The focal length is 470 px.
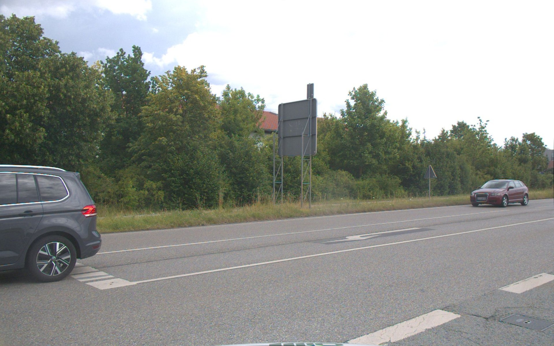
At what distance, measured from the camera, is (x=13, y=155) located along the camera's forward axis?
63.4ft

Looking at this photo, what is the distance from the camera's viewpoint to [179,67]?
25953 millimetres

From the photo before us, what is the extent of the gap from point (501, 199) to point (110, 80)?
24.8 m

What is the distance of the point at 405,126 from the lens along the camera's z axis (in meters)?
40.2

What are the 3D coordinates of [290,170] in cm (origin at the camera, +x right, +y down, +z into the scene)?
(58, 3, 2868)

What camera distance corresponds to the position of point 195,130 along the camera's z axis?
85.5ft

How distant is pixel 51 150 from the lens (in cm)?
2036

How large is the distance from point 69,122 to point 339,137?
20.7 m

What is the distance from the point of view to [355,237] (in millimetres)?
11998

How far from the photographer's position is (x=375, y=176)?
36.1 metres

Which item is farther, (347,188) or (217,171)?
(347,188)

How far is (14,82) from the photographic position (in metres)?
19.8

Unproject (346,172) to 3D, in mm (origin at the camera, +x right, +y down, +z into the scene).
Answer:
(4556, 185, 32725)

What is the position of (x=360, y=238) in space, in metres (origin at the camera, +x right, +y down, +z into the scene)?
(2.00, 1.66, 11.83)

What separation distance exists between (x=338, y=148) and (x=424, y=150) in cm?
871

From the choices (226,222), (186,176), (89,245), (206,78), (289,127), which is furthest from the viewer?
(206,78)

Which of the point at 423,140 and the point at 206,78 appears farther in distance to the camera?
the point at 423,140

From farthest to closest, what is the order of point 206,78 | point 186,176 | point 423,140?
point 423,140 → point 206,78 → point 186,176

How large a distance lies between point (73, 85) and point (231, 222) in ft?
31.0

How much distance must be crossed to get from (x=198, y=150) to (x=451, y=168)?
1003 inches

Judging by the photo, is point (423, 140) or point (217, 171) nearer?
point (217, 171)

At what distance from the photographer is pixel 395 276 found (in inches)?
280

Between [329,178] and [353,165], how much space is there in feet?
13.7
